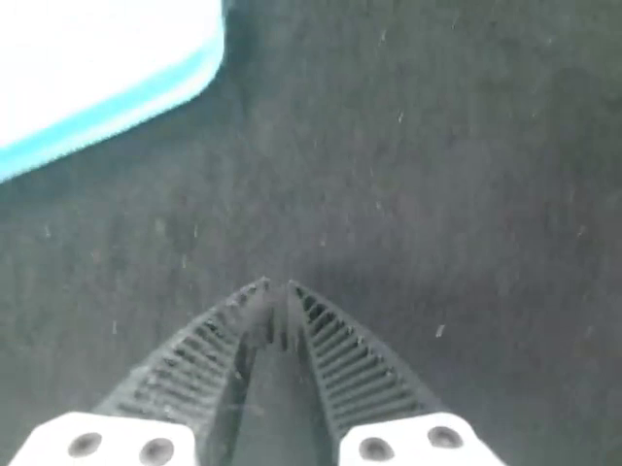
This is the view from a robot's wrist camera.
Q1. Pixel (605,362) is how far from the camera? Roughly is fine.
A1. 14 cm

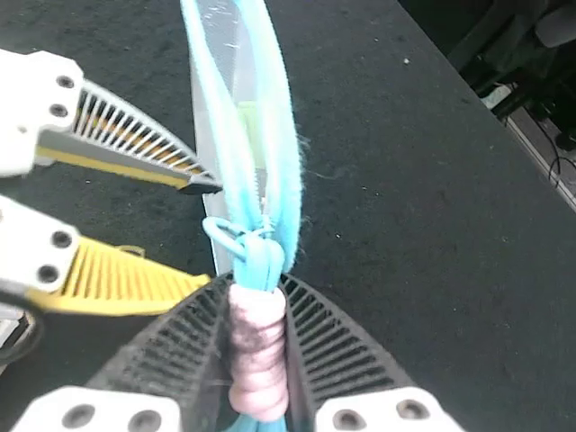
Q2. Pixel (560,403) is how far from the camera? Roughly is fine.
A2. 36 cm

